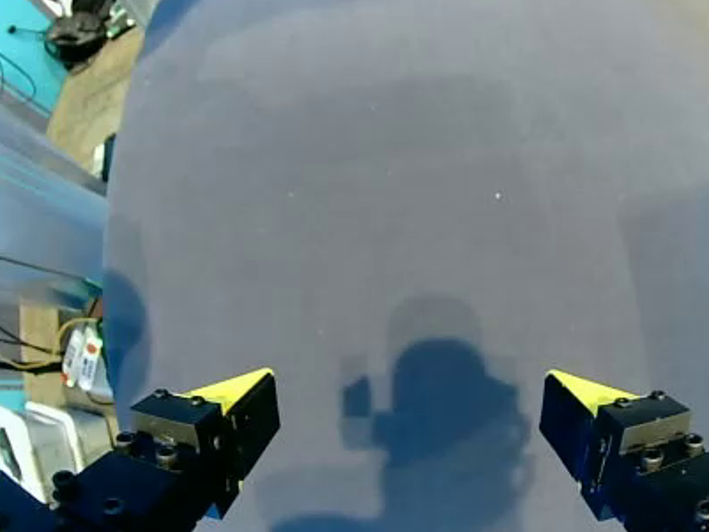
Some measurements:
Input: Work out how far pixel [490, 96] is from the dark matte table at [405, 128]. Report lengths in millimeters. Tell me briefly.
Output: About 81 millimetres apart.
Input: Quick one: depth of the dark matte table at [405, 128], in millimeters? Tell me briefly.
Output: 294 millimetres.
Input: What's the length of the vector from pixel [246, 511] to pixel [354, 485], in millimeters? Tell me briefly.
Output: Straight line: 110 millimetres.
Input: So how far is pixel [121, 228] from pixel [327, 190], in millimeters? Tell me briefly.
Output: 239 millimetres
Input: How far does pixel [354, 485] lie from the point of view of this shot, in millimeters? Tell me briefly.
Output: Close to 258 millimetres.
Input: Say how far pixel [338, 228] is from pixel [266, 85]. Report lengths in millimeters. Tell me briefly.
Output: roughly 173 millimetres
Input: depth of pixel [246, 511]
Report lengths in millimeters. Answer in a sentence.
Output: It's about 271 millimetres away.
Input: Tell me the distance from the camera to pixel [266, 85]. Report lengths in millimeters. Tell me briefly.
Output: 333 millimetres.
